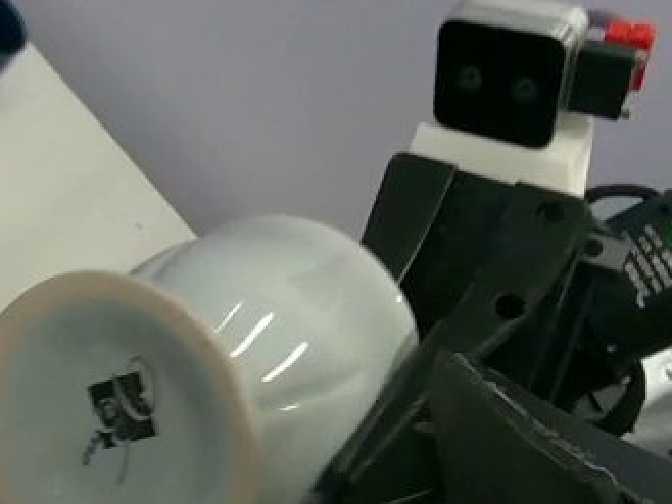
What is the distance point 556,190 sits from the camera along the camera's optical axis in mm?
243

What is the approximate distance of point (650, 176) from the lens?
74.6 centimetres

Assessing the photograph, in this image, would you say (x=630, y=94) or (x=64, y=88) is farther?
(x=64, y=88)

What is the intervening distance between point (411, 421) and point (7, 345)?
0.10 metres

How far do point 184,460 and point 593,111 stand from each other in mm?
177

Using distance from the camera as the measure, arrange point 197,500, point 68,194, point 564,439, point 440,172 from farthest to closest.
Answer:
1. point 68,194
2. point 440,172
3. point 197,500
4. point 564,439

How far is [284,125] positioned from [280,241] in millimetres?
618

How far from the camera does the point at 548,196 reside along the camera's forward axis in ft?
0.80

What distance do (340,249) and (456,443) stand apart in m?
0.07

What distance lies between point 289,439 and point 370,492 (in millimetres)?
32

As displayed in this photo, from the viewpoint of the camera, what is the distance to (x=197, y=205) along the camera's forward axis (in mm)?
851

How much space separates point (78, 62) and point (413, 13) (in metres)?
0.35

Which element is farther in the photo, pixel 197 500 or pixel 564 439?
pixel 197 500

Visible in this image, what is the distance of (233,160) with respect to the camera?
2.702 feet

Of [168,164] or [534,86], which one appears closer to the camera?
[534,86]

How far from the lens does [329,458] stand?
0.602 feet

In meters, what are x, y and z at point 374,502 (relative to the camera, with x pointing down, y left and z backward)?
(0.061, -0.009, -0.194)

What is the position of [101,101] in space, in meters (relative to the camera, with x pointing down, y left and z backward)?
(-0.161, 0.251, -0.831)

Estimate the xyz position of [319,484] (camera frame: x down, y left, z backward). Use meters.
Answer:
(0.054, 0.004, -0.186)

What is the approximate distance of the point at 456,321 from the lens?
223 mm

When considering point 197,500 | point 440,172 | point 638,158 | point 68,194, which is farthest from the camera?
point 638,158

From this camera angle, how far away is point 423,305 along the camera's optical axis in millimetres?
251

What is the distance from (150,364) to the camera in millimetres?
161
